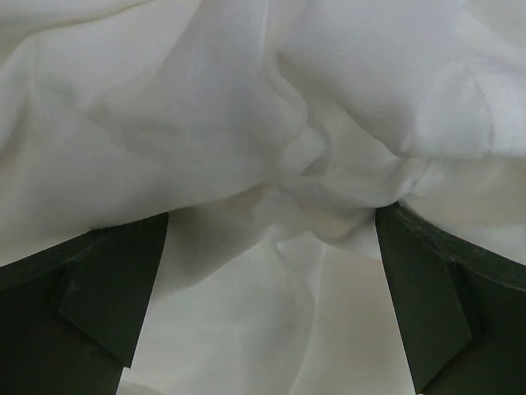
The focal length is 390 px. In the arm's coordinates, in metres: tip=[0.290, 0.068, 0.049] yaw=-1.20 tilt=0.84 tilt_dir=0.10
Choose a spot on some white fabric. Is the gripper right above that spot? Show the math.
White fabric: at (266, 83)
Going straight down, the gripper lands at: (270, 210)
Offset right in the picture: about -0.014 m
Offset up in the picture: about 0.041 m
Picture right, in the arm's axes = (cos(yaw), sin(yaw)) = (cos(-1.20), sin(-1.20)) = (0.362, -0.932)
Picture up, in the arm's axes = (-sin(yaw), cos(yaw)) = (0.932, 0.362)
Move = offset right * picture right + offset up * picture up = -0.014 * (0.362, -0.932) + 0.041 * (0.932, 0.362) = (0.033, 0.028) m
New position = tip + move = (0.290, 0.068) + (0.033, 0.028) = (0.323, 0.096) m
Distance to move = sqrt(0.033^2 + 0.028^2) = 0.043 m
Lined up (within 0.02 m)? 0.043 >= 0.02, so no
